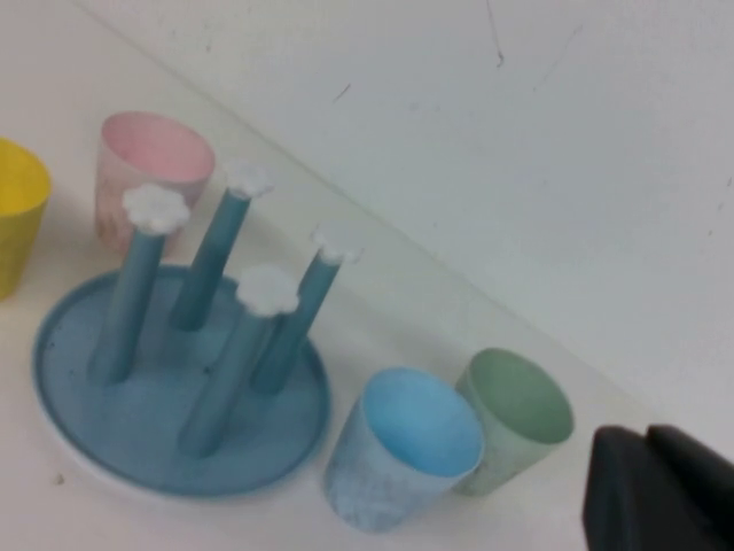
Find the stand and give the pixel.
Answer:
(139,449)
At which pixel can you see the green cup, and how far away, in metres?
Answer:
(516,417), 0.491 m
